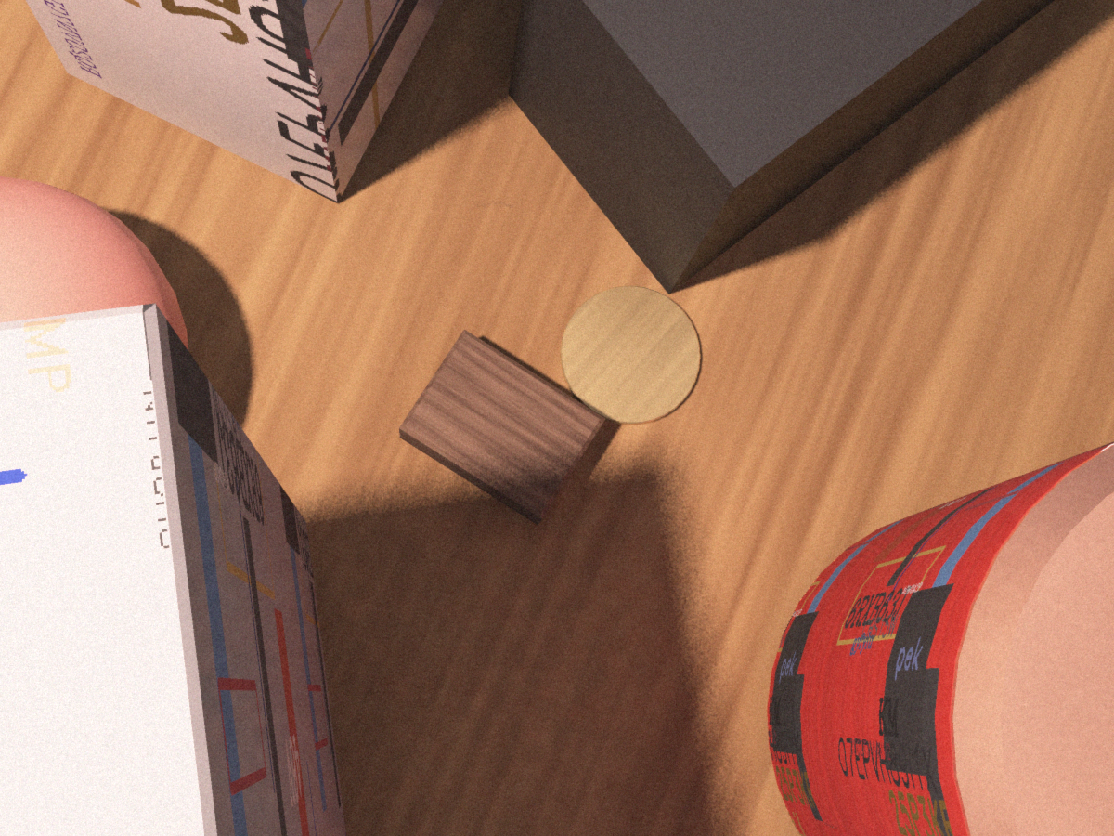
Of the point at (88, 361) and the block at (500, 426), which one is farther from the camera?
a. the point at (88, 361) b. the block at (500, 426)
b
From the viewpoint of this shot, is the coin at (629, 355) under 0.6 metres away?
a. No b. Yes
b
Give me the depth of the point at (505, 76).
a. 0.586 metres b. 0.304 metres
b
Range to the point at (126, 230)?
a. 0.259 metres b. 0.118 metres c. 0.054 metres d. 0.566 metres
a
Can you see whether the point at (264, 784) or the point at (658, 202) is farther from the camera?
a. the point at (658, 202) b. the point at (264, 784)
a
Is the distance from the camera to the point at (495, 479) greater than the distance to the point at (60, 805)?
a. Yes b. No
a
